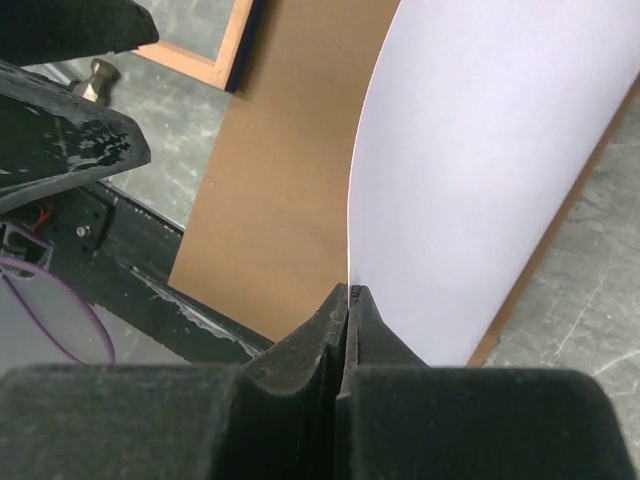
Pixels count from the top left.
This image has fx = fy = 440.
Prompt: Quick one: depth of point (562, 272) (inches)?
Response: It's about 13.3 in away.

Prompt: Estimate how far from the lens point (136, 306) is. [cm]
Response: 47.6 cm, roughly.

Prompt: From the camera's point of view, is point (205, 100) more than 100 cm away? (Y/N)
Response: N

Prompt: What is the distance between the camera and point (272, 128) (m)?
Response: I'd say 0.393 m.

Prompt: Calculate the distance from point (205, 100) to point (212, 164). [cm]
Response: That's roughly 5.9 cm.

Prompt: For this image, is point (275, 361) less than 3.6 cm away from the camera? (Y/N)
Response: N

